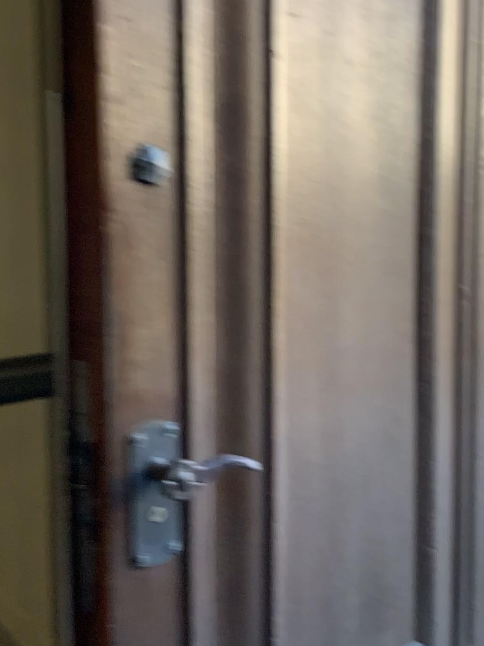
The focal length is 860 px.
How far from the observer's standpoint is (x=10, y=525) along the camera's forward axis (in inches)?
99.1

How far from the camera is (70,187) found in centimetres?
130

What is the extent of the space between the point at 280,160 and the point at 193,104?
0.18m

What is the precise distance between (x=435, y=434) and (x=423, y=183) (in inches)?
21.0

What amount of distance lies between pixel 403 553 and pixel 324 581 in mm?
248

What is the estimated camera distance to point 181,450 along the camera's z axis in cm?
137

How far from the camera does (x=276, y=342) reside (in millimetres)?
1455

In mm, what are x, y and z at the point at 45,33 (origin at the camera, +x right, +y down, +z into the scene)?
(-475, -701, 2038)

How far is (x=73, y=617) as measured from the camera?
1374mm

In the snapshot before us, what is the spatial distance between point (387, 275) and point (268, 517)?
52 centimetres

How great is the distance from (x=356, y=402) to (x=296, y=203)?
0.42m

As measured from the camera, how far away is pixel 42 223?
2.18 metres

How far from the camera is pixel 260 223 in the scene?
140 cm

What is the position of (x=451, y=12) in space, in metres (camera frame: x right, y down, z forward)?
(0.43, -0.64, 1.70)

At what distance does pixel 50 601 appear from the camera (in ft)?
7.64

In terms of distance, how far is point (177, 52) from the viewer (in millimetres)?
1277

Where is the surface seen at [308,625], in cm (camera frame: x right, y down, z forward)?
(12, 55, 162)

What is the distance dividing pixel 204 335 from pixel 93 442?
9.4 inches
